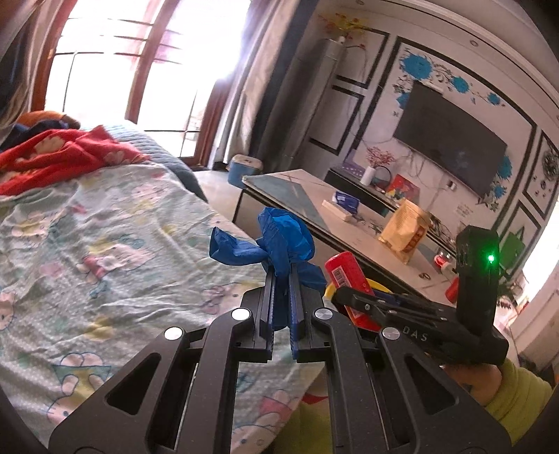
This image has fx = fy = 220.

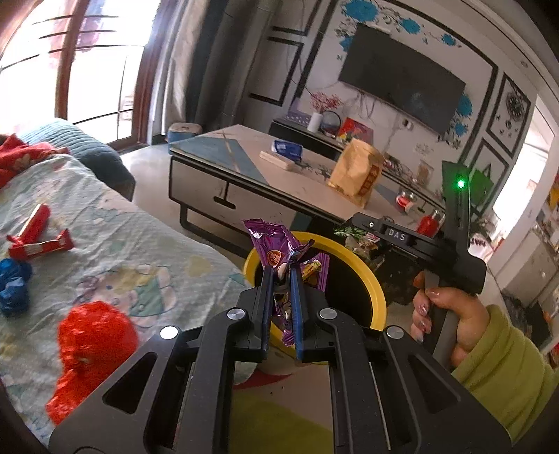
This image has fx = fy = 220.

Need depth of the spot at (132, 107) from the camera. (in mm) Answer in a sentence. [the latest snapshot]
The depth of the spot at (132, 107) is 1405 millimetres.
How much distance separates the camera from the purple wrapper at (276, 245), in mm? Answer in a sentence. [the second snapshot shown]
The camera is separated from the purple wrapper at (276, 245) by 136 millimetres.
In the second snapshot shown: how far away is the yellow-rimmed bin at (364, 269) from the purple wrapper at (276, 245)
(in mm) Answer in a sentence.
In the real scene, the purple wrapper at (276, 245) and the yellow-rimmed bin at (364, 269) are separated by 350 millimetres, point to point.
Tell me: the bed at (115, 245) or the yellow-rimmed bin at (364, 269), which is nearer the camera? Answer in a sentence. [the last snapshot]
Between the bed at (115, 245) and the yellow-rimmed bin at (364, 269), the one closer to the camera is the bed.
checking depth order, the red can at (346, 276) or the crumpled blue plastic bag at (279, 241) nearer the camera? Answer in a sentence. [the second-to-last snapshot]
Between the red can at (346, 276) and the crumpled blue plastic bag at (279, 241), the lens is nearest to the crumpled blue plastic bag.
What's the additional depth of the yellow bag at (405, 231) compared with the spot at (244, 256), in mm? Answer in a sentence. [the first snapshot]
Subtracting the depth of the spot at (244, 256) from that of the yellow bag at (405, 231) gives 743 millimetres.
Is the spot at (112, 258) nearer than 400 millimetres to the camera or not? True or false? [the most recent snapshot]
true
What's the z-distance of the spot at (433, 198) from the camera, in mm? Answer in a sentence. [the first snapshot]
The spot at (433, 198) is at a depth of 1888 millimetres.
